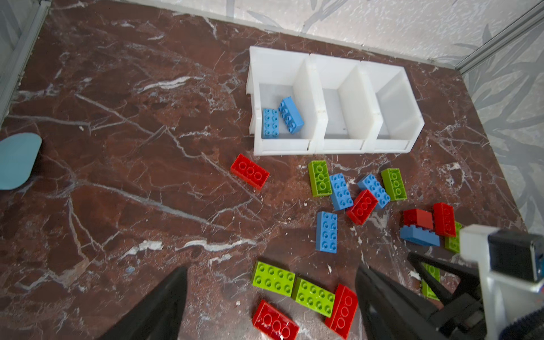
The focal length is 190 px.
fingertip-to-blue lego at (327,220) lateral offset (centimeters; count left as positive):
-10.8
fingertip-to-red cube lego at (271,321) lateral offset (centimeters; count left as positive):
-0.2
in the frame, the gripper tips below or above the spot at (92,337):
above
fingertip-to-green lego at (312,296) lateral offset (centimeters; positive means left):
-6.9
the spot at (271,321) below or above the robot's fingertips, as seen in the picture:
below
